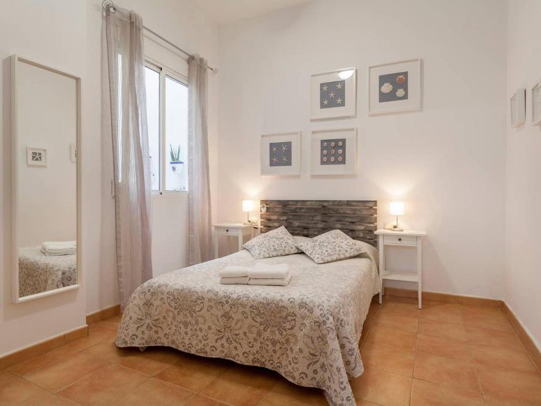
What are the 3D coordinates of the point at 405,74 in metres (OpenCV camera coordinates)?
(1.48, -1.41, 3.45)

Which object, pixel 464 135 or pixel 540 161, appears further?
pixel 464 135

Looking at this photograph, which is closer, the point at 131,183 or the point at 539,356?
the point at 539,356

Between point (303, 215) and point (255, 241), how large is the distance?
2.52ft

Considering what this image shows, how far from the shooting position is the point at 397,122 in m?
3.51

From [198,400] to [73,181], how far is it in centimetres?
182

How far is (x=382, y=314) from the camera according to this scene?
9.90 feet

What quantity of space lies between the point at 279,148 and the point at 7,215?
2794 mm

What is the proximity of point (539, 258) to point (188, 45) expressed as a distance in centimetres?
411

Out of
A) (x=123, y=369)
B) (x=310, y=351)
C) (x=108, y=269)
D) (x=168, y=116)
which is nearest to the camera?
(x=310, y=351)

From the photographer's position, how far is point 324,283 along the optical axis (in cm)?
223

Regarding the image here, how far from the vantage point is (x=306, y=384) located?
1.74 m

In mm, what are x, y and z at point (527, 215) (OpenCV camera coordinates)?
(1982, 97, 2402)

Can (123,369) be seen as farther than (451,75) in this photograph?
No

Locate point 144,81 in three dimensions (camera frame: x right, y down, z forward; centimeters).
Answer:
(-122, -118, 315)

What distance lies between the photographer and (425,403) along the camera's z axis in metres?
1.69

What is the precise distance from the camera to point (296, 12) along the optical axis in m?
4.03

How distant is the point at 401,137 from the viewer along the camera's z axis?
3496 mm

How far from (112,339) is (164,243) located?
130 centimetres

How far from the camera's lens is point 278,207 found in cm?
404

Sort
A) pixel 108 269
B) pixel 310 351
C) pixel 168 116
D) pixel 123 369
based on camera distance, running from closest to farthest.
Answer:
pixel 310 351 → pixel 123 369 → pixel 108 269 → pixel 168 116

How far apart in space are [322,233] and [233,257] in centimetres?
112

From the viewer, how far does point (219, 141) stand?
456 centimetres
